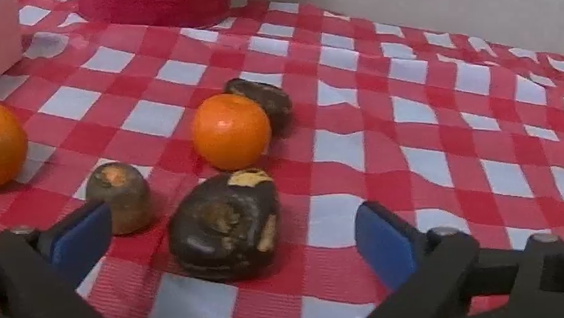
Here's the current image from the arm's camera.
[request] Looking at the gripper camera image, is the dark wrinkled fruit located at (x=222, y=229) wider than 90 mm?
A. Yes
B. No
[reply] B
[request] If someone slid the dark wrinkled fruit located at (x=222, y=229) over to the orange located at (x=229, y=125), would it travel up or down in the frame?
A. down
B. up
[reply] B
